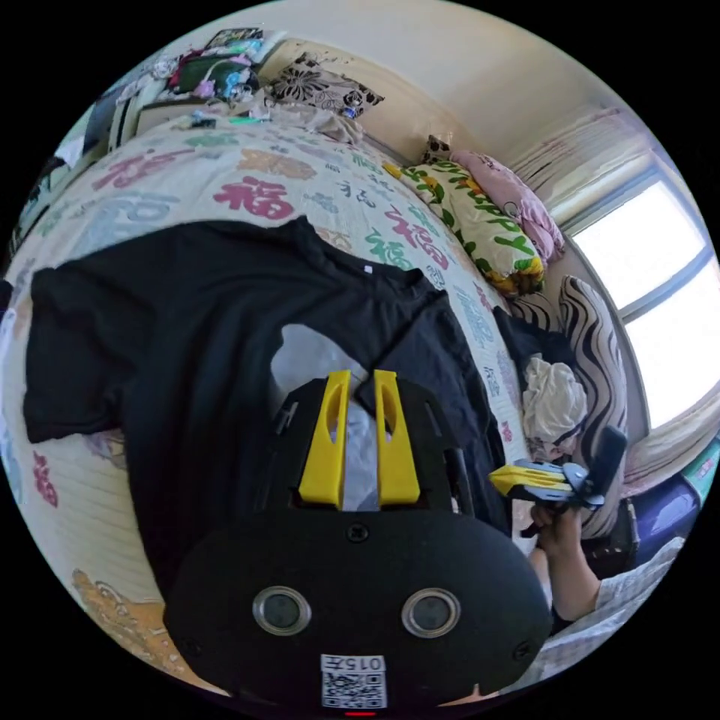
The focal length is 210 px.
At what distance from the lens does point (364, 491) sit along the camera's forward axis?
176mm

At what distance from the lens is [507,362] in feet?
1.719

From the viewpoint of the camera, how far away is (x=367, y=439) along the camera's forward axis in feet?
0.647

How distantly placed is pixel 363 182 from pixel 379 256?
390 millimetres

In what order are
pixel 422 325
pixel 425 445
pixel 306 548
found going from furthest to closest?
1. pixel 422 325
2. pixel 425 445
3. pixel 306 548

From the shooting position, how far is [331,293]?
23.0 centimetres

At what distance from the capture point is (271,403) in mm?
160

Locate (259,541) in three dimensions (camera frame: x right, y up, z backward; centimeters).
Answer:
(-2.8, -4.6, -4.0)

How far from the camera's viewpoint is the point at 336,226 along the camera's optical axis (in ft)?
0.993

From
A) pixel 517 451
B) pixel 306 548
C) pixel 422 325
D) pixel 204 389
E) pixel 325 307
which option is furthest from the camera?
pixel 517 451

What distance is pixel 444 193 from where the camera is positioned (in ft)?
2.589

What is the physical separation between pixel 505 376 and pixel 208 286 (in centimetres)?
60.8

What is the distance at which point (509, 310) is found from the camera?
0.841 m

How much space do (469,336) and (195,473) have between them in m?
0.479

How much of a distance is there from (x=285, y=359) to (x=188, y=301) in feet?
0.349

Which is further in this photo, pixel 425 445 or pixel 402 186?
pixel 402 186

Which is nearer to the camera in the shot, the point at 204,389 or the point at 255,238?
the point at 204,389

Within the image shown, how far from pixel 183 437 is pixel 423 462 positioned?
15.6 cm

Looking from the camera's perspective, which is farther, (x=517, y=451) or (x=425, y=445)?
(x=517, y=451)

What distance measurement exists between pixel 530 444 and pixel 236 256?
727mm

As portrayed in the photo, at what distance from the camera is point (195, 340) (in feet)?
0.452

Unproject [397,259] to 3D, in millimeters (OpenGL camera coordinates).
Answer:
(61, 197, -356)

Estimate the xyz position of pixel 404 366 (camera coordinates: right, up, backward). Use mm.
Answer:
(48, 1, -249)
